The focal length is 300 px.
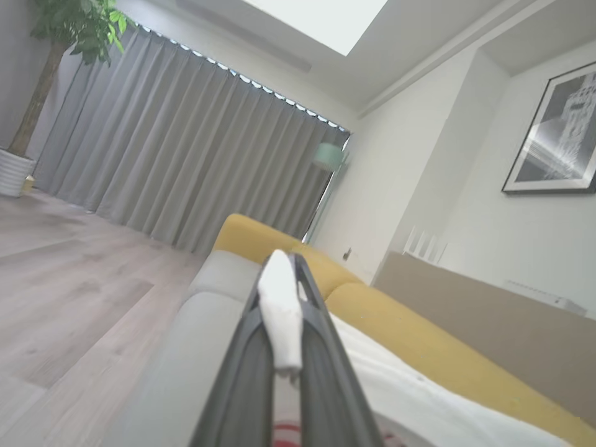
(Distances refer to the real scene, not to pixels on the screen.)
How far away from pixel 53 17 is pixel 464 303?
134.18 inches

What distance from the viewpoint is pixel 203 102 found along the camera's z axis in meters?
3.438

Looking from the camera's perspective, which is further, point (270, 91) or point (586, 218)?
point (270, 91)

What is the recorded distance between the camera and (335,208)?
3.101 meters

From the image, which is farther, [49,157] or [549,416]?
[49,157]

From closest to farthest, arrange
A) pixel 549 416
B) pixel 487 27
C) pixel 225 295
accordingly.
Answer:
pixel 549 416 → pixel 225 295 → pixel 487 27

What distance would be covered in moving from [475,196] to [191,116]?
9.629 ft

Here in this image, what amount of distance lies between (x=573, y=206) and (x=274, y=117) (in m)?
3.012

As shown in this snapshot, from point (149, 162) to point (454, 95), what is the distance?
301.0cm

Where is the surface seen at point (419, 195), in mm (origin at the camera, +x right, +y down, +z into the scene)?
(703, -163, 1806)

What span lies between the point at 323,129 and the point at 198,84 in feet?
5.016

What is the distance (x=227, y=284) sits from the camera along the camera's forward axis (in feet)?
5.198

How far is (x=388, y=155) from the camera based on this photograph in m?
2.394

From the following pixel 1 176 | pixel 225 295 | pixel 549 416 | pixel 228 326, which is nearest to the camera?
pixel 549 416

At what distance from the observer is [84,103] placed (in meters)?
3.190

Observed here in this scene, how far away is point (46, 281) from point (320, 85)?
326.1 centimetres

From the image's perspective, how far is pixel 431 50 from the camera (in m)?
2.347

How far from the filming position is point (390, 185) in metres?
2.131

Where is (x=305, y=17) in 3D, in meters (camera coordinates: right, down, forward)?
(0.062, -1.706, 2.553)

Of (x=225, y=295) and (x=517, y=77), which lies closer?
(x=225, y=295)

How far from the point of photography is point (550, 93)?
4.922 ft

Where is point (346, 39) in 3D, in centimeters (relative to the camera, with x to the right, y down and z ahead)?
(40.3, -155.2, 261.4)

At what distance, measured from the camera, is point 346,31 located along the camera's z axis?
252.2 cm
